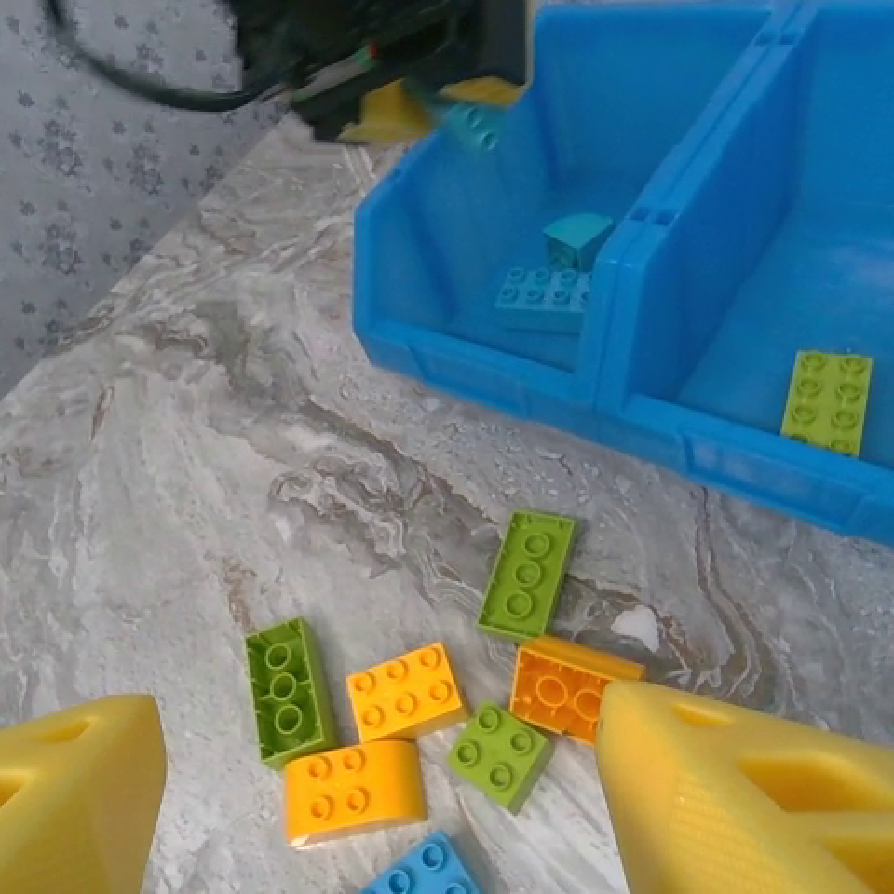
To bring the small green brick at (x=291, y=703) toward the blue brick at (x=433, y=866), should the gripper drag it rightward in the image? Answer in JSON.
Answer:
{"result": "yes"}
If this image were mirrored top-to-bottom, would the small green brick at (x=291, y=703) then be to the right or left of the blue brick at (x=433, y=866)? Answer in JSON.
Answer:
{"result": "left"}
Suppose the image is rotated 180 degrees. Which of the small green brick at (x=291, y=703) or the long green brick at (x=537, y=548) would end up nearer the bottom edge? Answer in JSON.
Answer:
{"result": "the long green brick"}
